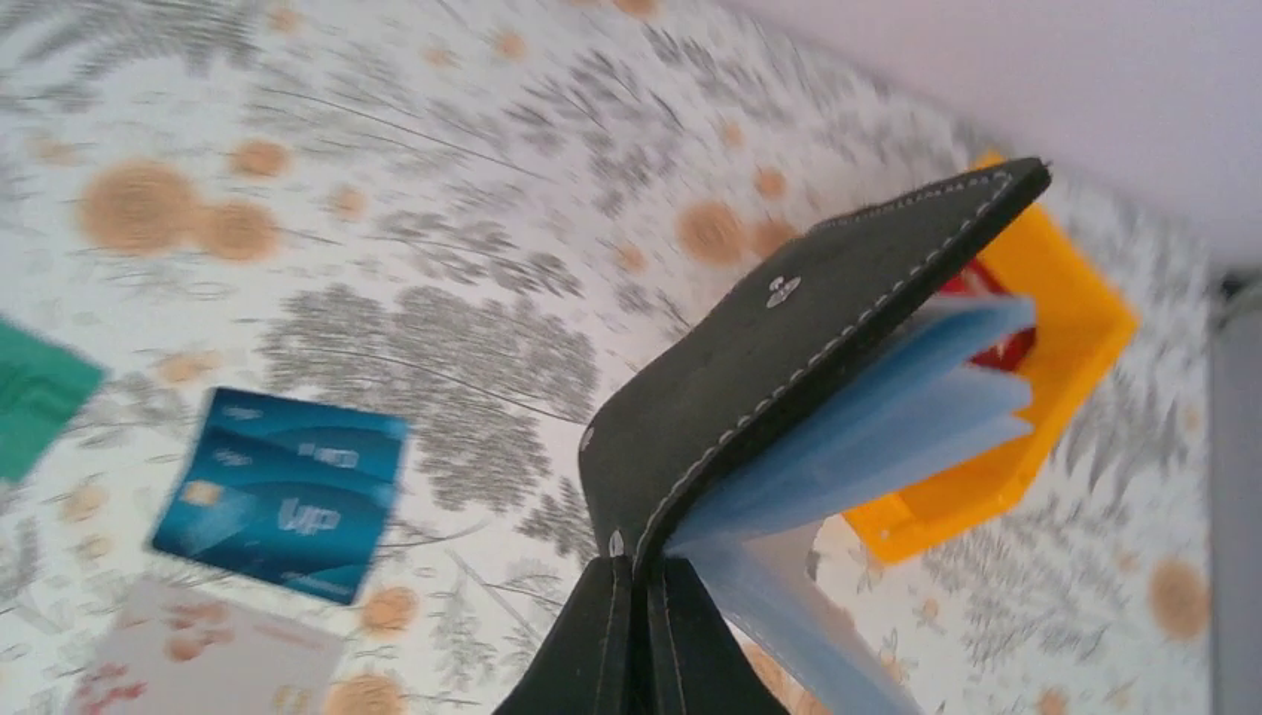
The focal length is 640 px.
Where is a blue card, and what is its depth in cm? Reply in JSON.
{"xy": [277, 514], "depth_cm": 27.2}
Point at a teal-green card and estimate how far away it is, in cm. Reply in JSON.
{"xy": [49, 380], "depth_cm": 26.2}
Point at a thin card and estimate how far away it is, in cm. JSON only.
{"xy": [198, 656], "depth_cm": 25.2}
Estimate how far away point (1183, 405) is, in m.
0.431
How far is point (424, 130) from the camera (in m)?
0.333
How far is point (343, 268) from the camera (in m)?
0.305
